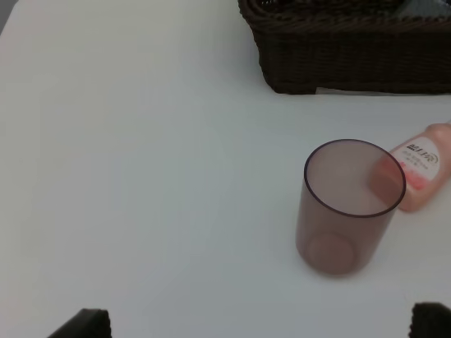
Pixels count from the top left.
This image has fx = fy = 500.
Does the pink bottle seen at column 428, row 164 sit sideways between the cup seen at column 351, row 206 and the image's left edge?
no
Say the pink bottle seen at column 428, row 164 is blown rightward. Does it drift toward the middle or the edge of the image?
the edge
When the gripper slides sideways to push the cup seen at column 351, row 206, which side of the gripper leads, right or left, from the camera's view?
right
